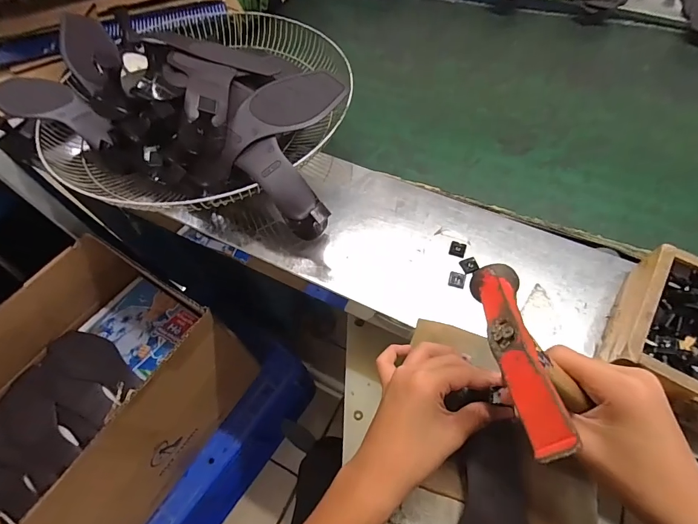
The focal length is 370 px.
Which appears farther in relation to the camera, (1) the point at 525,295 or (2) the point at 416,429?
(1) the point at 525,295

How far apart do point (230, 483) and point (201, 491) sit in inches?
4.25

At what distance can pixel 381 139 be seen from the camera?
0.630m

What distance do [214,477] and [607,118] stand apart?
1.027 m

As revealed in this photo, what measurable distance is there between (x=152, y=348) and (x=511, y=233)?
679mm

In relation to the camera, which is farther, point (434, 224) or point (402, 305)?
point (434, 224)

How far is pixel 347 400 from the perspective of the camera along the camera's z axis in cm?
50.0

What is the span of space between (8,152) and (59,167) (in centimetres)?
15.0

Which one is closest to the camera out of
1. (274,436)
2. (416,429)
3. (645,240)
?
(416,429)

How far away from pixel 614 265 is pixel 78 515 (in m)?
0.806

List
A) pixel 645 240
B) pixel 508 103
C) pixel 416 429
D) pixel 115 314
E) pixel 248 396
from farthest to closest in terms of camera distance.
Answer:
pixel 248 396 > pixel 115 314 > pixel 508 103 > pixel 645 240 > pixel 416 429

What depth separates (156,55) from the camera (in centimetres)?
41.2

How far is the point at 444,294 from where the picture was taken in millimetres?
436

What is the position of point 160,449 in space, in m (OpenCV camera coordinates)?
(-0.332, 0.330, 0.656)

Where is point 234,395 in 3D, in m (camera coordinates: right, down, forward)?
(-0.254, 0.296, 0.826)

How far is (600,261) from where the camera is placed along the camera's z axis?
1.518 feet

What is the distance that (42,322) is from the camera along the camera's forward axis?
2.216 feet

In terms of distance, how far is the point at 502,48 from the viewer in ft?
2.428

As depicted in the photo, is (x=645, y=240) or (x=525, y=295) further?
(x=645, y=240)

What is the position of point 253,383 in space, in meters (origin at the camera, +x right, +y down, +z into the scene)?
(-0.228, 0.289, 0.884)

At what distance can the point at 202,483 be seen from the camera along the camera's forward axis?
2.613 feet

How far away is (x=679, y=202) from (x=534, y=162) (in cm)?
19.5

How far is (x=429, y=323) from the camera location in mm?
394
